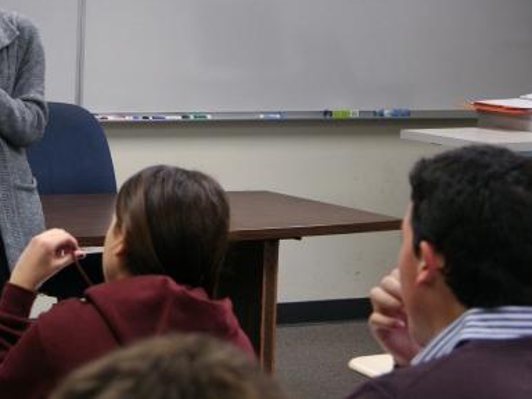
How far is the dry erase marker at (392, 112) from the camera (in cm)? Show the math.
Edges: (373, 113), (410, 113)
Real size parallel to the image plane ≈ 15.5 cm
Size in the image = 410 - 373 = 37 px
Focal length ≈ 1290 px
Distance = focal length × real size / size in the image = 1290 × 15.5 / 37 = 540.4 cm
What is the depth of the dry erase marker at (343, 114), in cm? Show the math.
Edges: (322, 114), (359, 114)
Real size parallel to the image plane ≈ 15.2 cm
Size in the image = 359 - 322 = 37 px
Distance = focal length × real size / size in the image = 1290 × 15.2 / 37 = 529.9 cm
